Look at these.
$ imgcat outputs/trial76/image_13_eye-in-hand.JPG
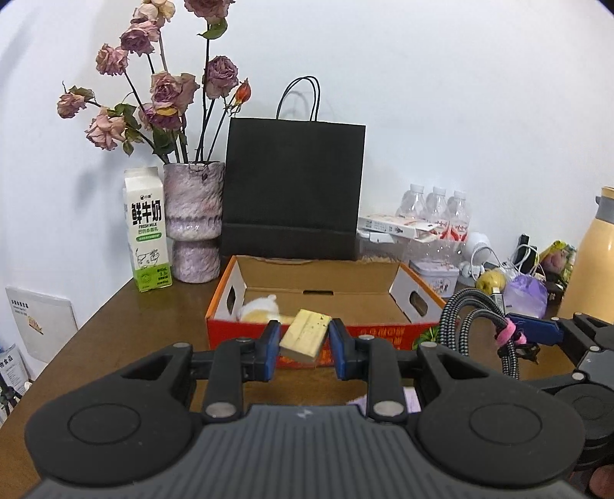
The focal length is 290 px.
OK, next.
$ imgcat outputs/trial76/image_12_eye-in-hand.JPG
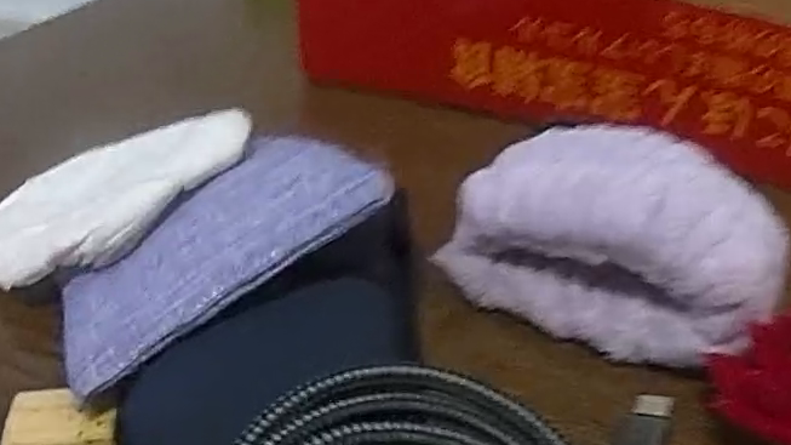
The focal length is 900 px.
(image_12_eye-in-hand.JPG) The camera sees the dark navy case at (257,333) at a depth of 22.1 cm.
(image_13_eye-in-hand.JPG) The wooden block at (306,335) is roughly 2.0 cm across.
